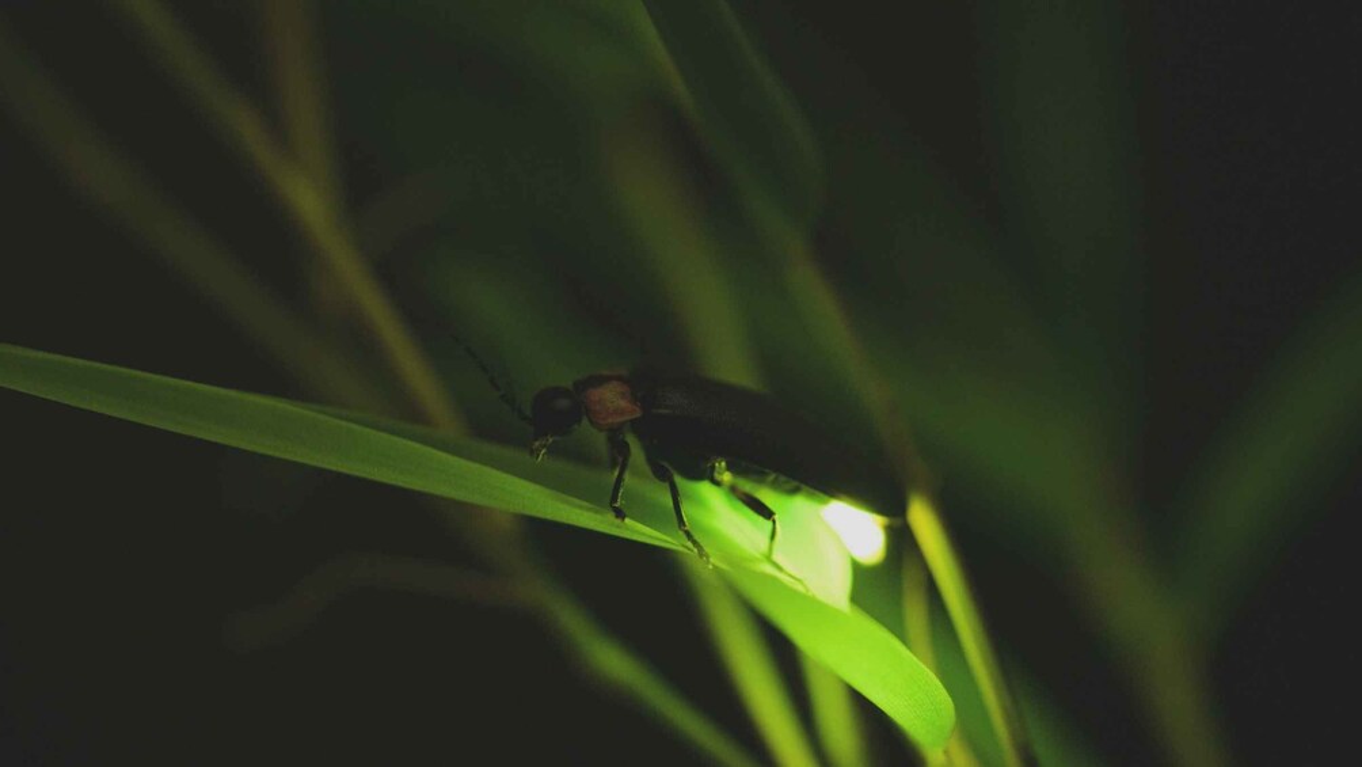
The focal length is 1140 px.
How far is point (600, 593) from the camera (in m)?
0.055
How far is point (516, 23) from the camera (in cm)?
4.0
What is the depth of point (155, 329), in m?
0.056
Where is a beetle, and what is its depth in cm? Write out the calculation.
Location: (710, 440)
Edge pixels: (464, 346), (906, 489)
Span in the image = √((906 − 464)² + (489 − 346)²) = 465 px
True span ≈ 1.7 cm
Distance = focal length × true span ÷ span in the image = 1140 × 1.7 ÷ 465 = 4.2 cm
